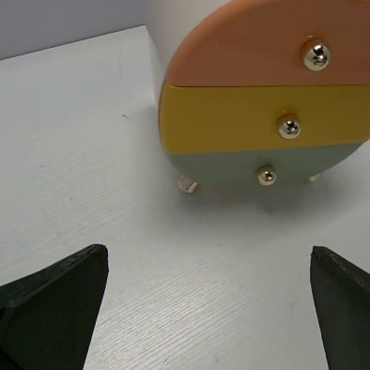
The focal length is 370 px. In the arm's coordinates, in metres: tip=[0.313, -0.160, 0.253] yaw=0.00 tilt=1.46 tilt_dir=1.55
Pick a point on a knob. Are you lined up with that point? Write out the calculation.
Knob: at (289, 127)
Spot straight below the gripper: (179, 365)
Offset right in the picture ≈ 0.080 m
Offset up in the picture ≈ 0.175 m
Picture right, in the arm's axes = (cos(yaw), sin(yaw)) = (cos(0.00), sin(0.00)) = (1.000, 0.000)
Picture up, in the arm's axes = (-sin(yaw), cos(yaw)) = (0.000, 1.000)
Move = offset right × picture right + offset up × picture up = 0.080 × (1.000, 0.000) + 0.175 × (0.000, 1.000) = (0.080, 0.175) m
Target = tip + move = (0.313, -0.160) + (0.080, 0.175) = (0.393, 0.015) m
Length of the move = √(0.080² + 0.175²) = 0.192 m
Lined up (within 0.02 m)? 0.192 ≥ 0.02, so no
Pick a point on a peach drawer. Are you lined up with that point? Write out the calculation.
Peach drawer: at (302, 31)
Spot straight below the gripper: (179, 365)
Offset right in the picture ≈ 0.063 m
Offset up in the picture ≈ 0.176 m
Picture right, in the arm's axes = (cos(yaw), sin(yaw)) = (cos(0.00), sin(0.00)) = (1.000, 0.000)
Picture up, in the arm's axes = (-sin(yaw), cos(yaw)) = (0.000, 1.000)
Move = offset right × picture right + offset up × picture up = 0.063 × (1.000, 0.000) + 0.176 × (0.000, 1.000) = (0.063, 0.176) m
Target = tip + move = (0.313, -0.160) + (0.063, 0.176) = (0.376, 0.016) m
Length of the move = √(0.063² + 0.176²) = 0.187 m
Lined up (within 0.02 m)? 0.187 ≥ 0.02, so no
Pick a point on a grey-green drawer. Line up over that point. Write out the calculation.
Grey-green drawer: at (227, 163)
Spot straight below the gripper: (179, 365)
Offset right in the picture ≈ 0.033 m
Offset up in the picture ≈ 0.177 m
Picture right, in the arm's axes = (cos(yaw), sin(yaw)) = (cos(0.00), sin(0.00)) = (1.000, 0.000)
Picture up, in the arm's axes = (-sin(yaw), cos(yaw)) = (0.000, 1.000)
Move = offset right × picture right + offset up × picture up = 0.033 × (1.000, 0.000) + 0.177 × (0.000, 1.000) = (0.033, 0.177) m
Target = tip + move = (0.313, -0.160) + (0.033, 0.177) = (0.346, 0.017) m
Length of the move = √(0.033² + 0.177²) = 0.180 m
Lined up before the move (within 0.02 m)? 0.180 ≥ 0.02, so no
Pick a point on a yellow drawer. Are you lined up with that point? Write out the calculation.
Yellow drawer: at (340, 111)
Spot straight below the gripper: (179, 365)
Offset right in the picture ≈ 0.122 m
Offset up in the picture ≈ 0.185 m
Picture right, in the arm's axes = (cos(yaw), sin(yaw)) = (cos(0.00), sin(0.00)) = (1.000, 0.000)
Picture up, in the arm's axes = (-sin(yaw), cos(yaw)) = (0.000, 1.000)
Move = offset right × picture right + offset up × picture up = 0.122 × (1.000, 0.000) + 0.185 × (0.000, 1.000) = (0.122, 0.185) m
Target = tip + move = (0.313, -0.160) + (0.122, 0.185) = (0.435, 0.025) m
Length of the move = √(0.122² + 0.185²) = 0.222 m
Lined up (within 0.02 m)? 0.222 ≥ 0.02, so no
